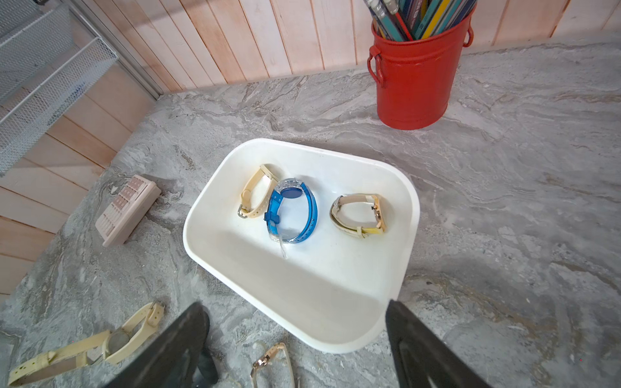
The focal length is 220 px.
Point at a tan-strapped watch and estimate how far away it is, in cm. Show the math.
Position in the image: (361, 232)
Edges: (332, 220), (381, 210)
Apparent span = √((381 − 332)² + (220 − 210)²) = 50 px
Physical span ≈ 5.7 cm
Depth = focal length × physical span / apparent span = 220 × 5.7 / 50 = 25.1 cm
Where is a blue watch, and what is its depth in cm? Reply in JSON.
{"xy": [289, 188], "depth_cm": 28.4}
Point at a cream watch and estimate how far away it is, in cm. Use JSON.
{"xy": [52, 362], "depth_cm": 26.6}
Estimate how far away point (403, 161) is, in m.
0.29
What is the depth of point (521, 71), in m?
0.29
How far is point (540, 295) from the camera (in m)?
0.18
